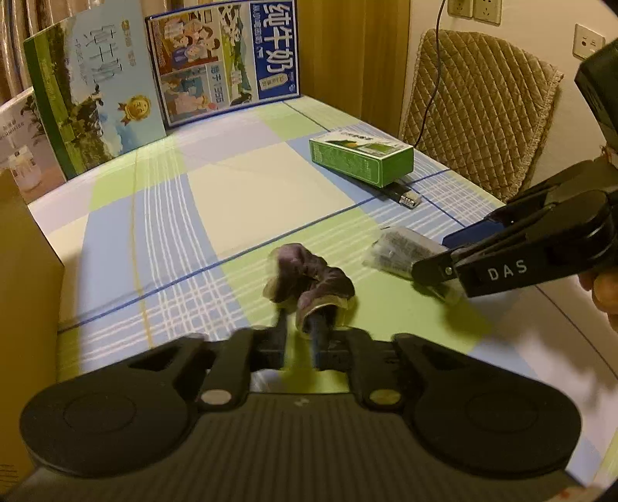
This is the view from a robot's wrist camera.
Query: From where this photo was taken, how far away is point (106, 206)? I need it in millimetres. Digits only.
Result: 308
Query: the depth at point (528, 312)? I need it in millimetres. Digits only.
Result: 182
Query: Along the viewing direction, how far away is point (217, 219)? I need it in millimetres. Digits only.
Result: 279
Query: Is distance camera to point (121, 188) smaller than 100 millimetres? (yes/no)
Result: no
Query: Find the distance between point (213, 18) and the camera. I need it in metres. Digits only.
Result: 0.372
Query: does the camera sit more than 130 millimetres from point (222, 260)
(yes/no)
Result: yes
